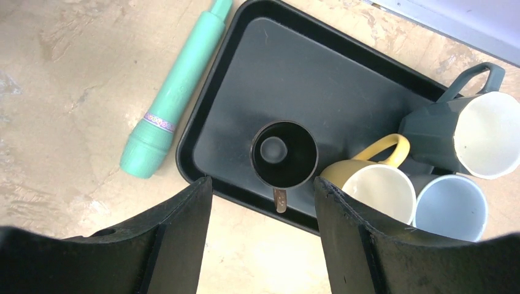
If this photo were flipped vertically, would the yellow mug at pixel [374, 183] appear on the left or right side of the gripper? right
Suppose a robot labels objects in order along a horizontal pass, and the yellow mug at pixel [374, 183] gets an earlier label than the black mug at pixel [284, 147]. Did it start at the left or right? right
